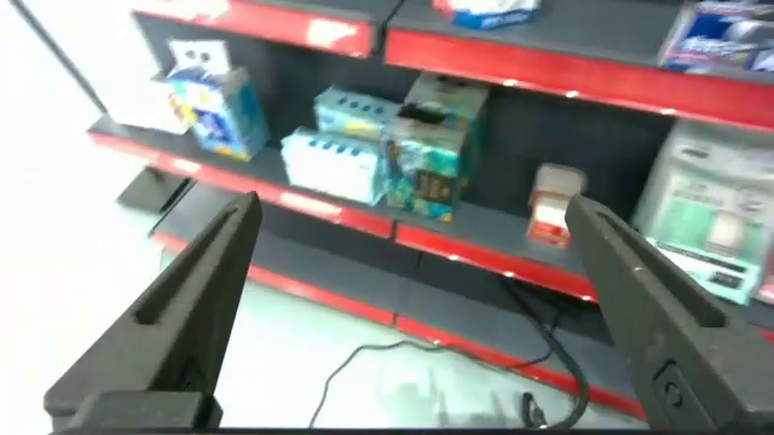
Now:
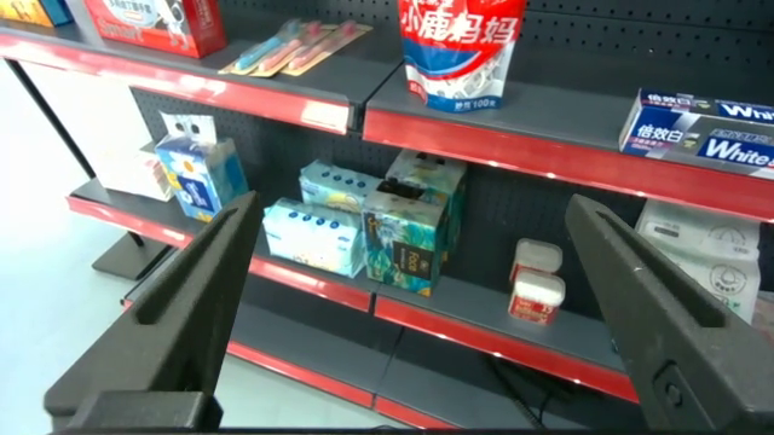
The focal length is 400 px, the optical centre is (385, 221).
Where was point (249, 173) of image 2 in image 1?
[265, 102]
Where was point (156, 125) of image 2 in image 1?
[165, 53]
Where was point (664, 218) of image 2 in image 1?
[694, 138]
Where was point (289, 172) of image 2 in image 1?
[303, 99]
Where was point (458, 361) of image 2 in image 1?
[475, 283]
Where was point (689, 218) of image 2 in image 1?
[721, 137]
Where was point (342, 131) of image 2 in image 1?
[360, 54]
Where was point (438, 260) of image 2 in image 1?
[459, 186]
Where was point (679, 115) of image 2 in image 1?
[729, 24]
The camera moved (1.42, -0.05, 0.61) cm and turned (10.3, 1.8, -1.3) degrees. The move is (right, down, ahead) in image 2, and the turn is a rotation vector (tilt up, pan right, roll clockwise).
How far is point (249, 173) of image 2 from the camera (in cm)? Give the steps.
Same point in image 1: (265, 102)
Lens distortion: small
With the camera's turn undone = (265, 102) rotated by (-10.3, -1.8, 1.3) degrees = (258, 174)
Disparity in x = 258 - 249 = 9 px, too small to triangulate
Depth ≈ 105.1 cm
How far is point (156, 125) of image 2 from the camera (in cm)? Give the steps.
Same point in image 1: (165, 53)
Lens distortion: small
With the camera's turn undone = (165, 53) rotated by (-10.3, -1.8, 1.3) degrees = (165, 126)
Disparity in x = 165 - 156 = 9 px, too small to triangulate
Depth ≈ 107.4 cm
